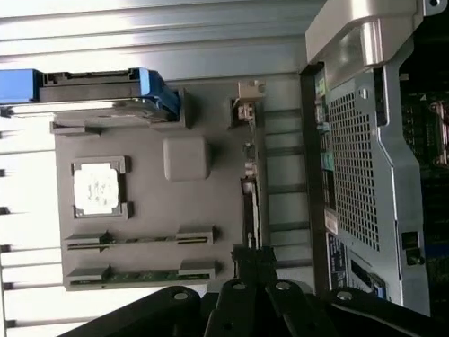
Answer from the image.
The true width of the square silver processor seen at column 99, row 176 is 5 cm.
